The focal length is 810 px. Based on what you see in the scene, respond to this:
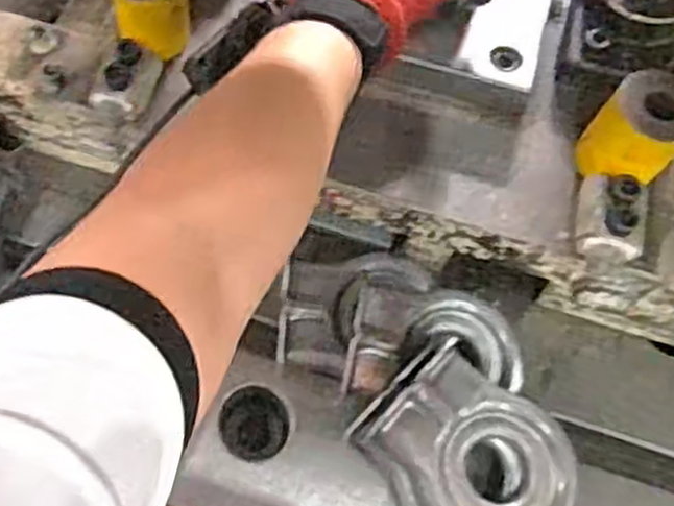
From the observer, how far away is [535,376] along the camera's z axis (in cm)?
62.5

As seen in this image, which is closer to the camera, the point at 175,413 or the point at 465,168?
the point at 175,413

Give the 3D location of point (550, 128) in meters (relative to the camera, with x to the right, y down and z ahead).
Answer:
(0.142, -0.086, 0.569)

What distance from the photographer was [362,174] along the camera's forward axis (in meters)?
0.563

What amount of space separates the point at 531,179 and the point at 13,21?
0.391 meters

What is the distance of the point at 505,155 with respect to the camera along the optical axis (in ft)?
1.850

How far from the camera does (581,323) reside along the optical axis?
62.7cm

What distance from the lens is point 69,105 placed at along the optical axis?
0.550m

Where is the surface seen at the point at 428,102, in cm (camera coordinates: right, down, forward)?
(6.2, -10.6, 57.4)

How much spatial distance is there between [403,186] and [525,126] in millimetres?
92

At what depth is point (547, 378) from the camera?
62.5 centimetres

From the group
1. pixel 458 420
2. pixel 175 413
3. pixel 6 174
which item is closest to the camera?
pixel 175 413

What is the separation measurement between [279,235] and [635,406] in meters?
0.385

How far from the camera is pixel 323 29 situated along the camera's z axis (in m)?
0.408

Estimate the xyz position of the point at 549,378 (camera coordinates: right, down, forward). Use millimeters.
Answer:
(149, 87, 625)

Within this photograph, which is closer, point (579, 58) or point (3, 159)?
point (579, 58)

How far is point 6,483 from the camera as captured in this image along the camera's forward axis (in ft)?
0.702

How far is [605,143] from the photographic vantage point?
1.754 feet

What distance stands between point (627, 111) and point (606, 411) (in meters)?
0.227

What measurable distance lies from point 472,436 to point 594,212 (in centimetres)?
15.8

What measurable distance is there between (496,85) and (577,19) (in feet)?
0.295

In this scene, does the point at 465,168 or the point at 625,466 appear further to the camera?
the point at 625,466

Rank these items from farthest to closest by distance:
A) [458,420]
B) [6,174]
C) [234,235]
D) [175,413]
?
[6,174] → [458,420] → [234,235] → [175,413]
